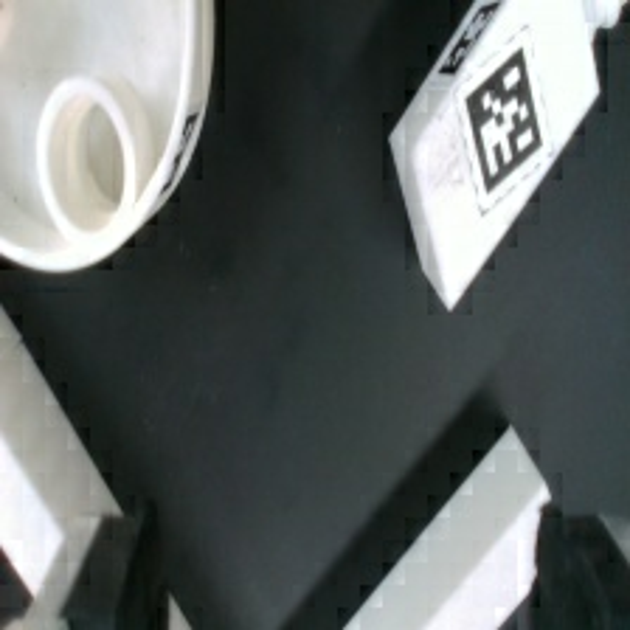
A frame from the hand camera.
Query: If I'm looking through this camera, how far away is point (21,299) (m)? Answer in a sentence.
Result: The range from the camera to point (21,299) is 0.183 m.
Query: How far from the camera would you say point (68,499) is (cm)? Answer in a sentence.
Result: From the viewpoint of this photo, point (68,499) is 17.6 cm away.
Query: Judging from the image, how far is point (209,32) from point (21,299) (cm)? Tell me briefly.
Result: Straight-line distance, point (209,32) to point (21,299): 10.2 cm.
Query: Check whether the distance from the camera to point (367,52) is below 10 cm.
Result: Nope.
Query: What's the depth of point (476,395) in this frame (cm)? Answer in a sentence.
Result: Point (476,395) sits 20.1 cm from the camera.
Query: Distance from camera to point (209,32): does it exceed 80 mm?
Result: Yep.
